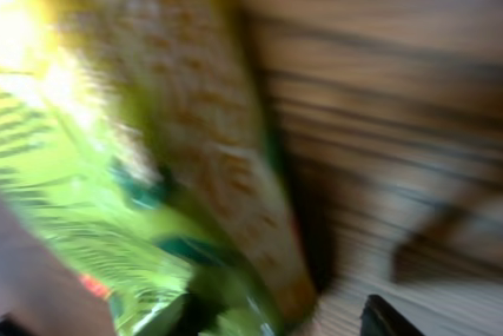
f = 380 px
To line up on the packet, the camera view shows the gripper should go up.
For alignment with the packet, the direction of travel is left.
